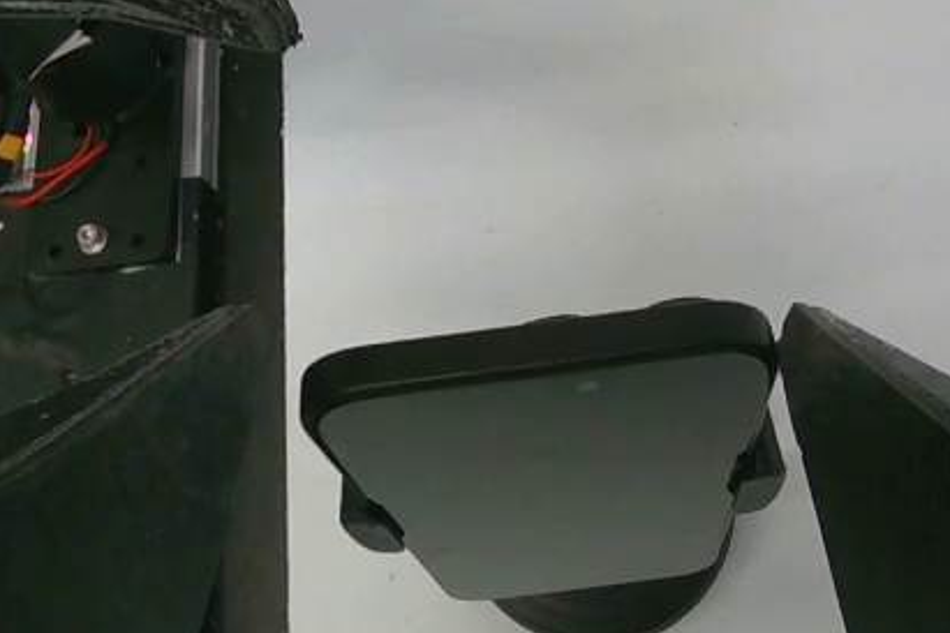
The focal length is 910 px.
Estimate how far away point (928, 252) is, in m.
0.394
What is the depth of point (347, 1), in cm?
46.5
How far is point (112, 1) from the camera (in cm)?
14.0
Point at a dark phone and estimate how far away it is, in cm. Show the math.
Pixel: (551, 458)
Opposite edges: (352, 485), (764, 426)
Span in pixels = √((764 − 352)² + (485 − 426)²) = 416 px
Physical span ≈ 7.3 cm
Distance from the camera = focal length × physical span ÷ span in pixels = 910 × 7.3 ÷ 416 = 16.0 cm
